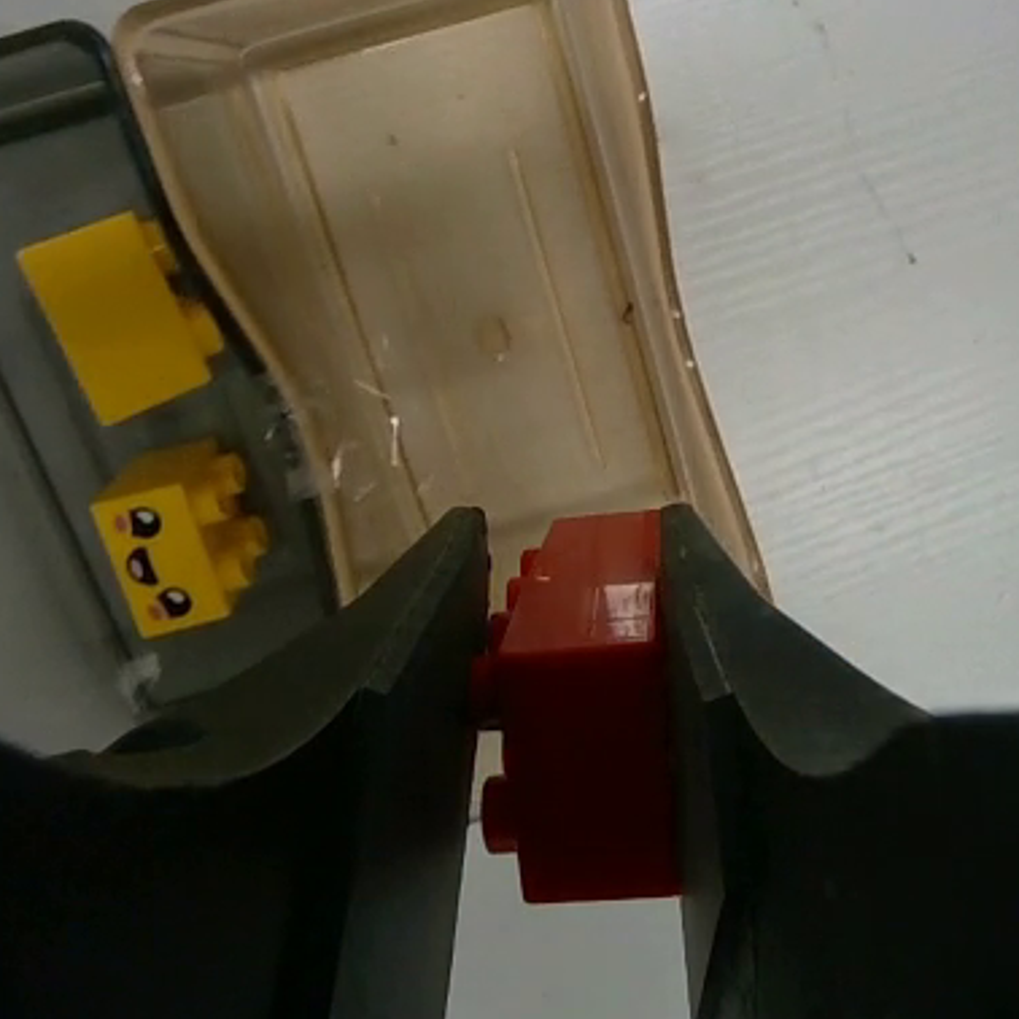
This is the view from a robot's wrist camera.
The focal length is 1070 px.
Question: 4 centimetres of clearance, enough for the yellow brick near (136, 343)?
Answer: yep

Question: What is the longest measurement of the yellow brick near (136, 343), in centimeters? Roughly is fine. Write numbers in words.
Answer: three centimetres

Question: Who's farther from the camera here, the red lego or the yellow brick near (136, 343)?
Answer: the yellow brick

